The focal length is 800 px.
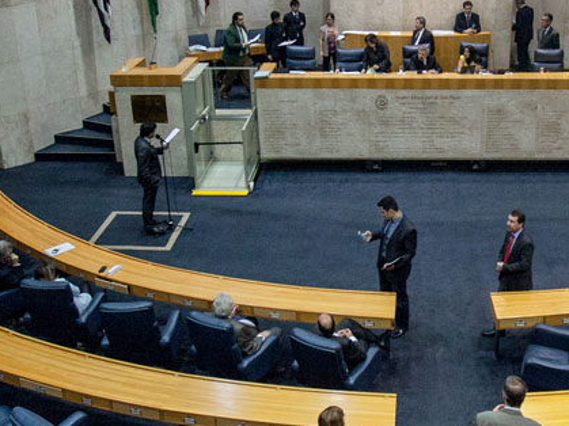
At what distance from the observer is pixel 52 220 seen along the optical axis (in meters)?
11.7

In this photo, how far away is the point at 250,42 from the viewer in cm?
1513

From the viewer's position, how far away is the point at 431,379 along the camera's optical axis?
7.63m

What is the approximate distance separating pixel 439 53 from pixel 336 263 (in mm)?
6695

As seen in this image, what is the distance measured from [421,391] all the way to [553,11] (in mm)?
11193

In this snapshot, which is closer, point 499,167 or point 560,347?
point 560,347

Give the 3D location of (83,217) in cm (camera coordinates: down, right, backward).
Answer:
(4, -271, -1175)

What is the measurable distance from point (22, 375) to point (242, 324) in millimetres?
1792

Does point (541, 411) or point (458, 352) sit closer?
point (541, 411)

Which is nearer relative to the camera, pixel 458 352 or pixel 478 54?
pixel 458 352

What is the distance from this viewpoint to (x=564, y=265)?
9.43 metres

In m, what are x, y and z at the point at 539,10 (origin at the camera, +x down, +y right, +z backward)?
(-4.28, 5.36, -16.08)

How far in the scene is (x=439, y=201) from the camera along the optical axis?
11.4m

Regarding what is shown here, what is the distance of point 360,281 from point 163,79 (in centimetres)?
453

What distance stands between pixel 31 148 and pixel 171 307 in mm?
5799

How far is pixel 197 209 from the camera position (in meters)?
11.7

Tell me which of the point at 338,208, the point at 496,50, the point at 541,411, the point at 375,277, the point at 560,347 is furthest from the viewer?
the point at 496,50

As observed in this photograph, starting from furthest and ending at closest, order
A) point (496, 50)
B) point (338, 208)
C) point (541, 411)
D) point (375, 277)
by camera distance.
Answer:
point (496, 50) → point (338, 208) → point (375, 277) → point (541, 411)

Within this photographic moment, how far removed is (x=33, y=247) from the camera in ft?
31.4

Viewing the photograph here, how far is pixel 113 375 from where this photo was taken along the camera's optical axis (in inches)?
276

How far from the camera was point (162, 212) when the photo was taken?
1177cm

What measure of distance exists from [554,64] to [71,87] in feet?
27.5

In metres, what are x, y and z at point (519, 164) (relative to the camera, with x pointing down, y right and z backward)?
(-0.77, 3.79, -12.55)
